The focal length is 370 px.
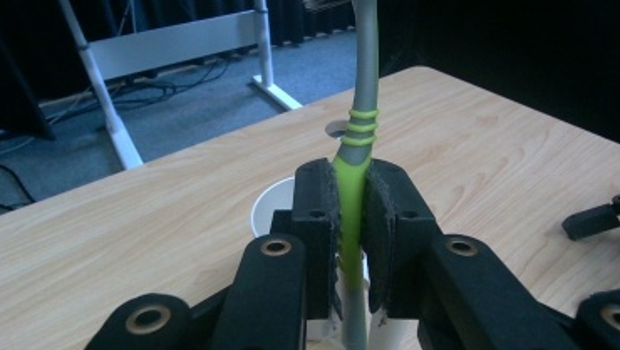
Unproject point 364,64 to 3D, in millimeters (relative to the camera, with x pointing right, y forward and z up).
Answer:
(14, 95, 29)

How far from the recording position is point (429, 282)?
0.244 ft

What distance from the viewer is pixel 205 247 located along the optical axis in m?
0.33

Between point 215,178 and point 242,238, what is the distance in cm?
9.7

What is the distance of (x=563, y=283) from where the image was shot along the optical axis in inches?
11.59

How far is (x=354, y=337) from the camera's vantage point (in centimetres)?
10.0

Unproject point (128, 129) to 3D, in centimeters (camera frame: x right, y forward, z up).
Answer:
(-82.4, 165.3, 20.4)

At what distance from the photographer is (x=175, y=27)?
5.031 feet

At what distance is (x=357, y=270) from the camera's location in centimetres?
10.5

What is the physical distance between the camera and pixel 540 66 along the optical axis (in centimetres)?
114.3

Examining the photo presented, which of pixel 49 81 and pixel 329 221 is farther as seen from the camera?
pixel 49 81

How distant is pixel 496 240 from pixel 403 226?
300 millimetres

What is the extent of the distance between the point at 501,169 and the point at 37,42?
6.739ft

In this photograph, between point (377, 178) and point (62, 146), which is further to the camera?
point (62, 146)

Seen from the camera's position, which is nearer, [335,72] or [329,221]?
[329,221]

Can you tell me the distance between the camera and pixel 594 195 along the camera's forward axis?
1.228ft

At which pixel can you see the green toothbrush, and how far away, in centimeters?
[352, 186], 10.2 centimeters

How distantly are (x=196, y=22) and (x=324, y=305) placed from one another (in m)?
1.71
